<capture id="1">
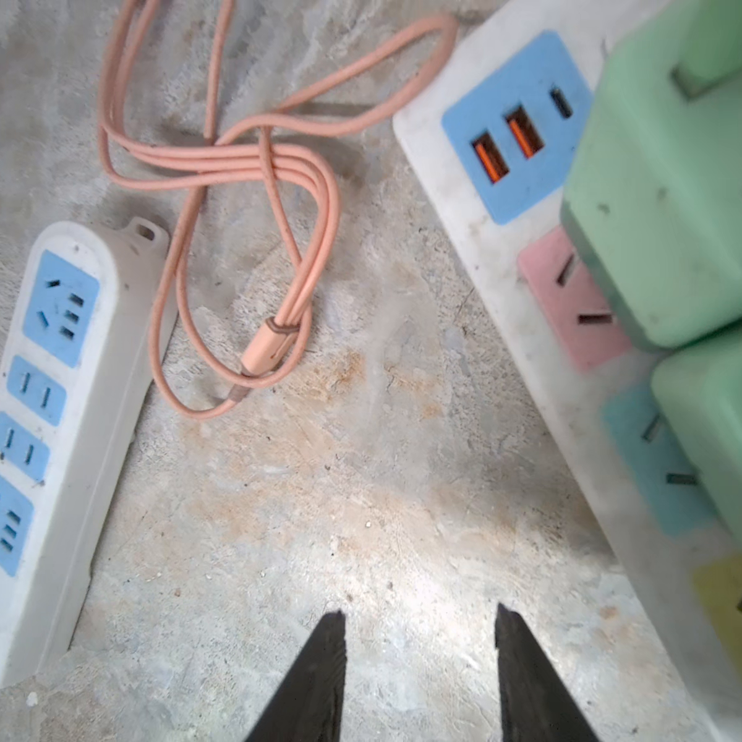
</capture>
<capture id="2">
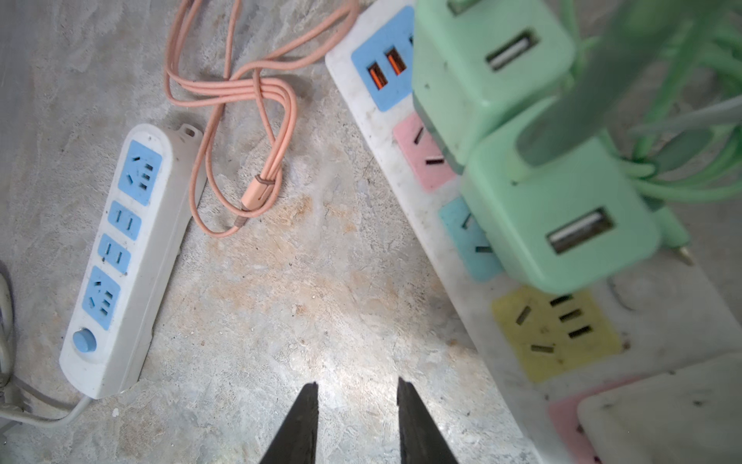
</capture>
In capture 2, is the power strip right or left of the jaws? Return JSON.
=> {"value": "left"}
